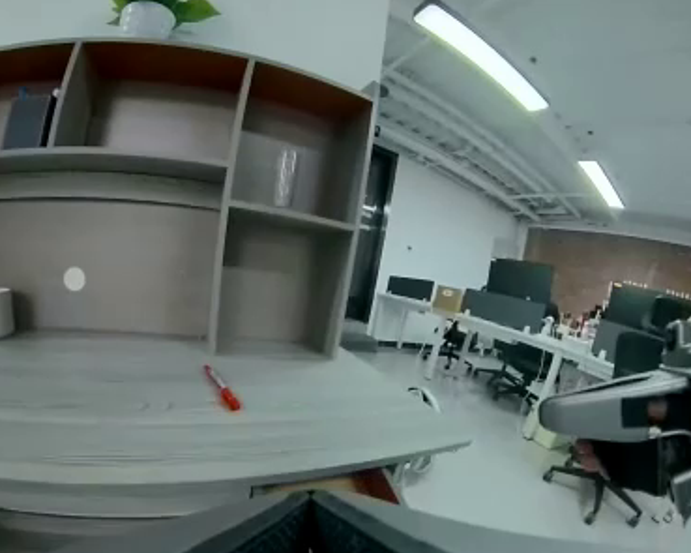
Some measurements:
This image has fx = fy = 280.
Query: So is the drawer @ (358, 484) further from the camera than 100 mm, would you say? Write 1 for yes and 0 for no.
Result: 1
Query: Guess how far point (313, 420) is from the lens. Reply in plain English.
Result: Point (313, 420) sits about 297 mm away.
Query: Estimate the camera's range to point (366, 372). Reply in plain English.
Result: Approximately 520 mm.
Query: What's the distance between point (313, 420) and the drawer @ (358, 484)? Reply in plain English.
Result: 146 mm or so.
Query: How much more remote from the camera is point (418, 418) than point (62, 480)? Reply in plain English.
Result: Just about 244 mm.
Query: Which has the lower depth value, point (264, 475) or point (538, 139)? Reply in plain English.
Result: Point (264, 475), I think.
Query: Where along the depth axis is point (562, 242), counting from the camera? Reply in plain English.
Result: It's about 4553 mm away.
